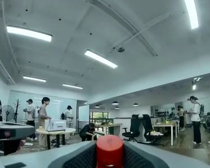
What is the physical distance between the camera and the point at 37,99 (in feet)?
14.449

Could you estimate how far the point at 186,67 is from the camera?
2105 mm

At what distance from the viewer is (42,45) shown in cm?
298.3

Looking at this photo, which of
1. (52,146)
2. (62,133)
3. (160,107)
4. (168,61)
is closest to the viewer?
(62,133)

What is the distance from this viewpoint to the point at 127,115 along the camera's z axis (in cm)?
576.2

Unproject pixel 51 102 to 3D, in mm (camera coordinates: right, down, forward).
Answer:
(-3438, 1087, 4887)

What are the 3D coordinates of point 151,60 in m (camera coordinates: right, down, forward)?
(1.884, -1.018, 3.210)

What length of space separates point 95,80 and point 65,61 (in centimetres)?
251.1

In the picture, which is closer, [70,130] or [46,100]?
[70,130]

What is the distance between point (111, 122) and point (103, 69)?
2802mm

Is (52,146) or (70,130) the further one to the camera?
(52,146)

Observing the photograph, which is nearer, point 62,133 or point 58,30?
point 62,133

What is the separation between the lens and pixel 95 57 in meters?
2.558

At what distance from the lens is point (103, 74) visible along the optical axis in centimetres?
517.8

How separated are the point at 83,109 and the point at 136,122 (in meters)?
2.834

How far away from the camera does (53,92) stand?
5.128 meters

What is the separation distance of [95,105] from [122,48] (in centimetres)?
468.6

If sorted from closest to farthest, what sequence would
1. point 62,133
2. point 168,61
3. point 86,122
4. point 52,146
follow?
1. point 62,133
2. point 52,146
3. point 168,61
4. point 86,122

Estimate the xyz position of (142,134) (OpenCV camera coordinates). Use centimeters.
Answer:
(140.3, 185.9, 258.4)

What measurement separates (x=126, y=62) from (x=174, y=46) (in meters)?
2.112

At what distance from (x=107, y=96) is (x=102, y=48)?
2.679m

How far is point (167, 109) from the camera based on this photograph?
4.618 m

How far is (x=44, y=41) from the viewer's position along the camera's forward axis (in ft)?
9.213
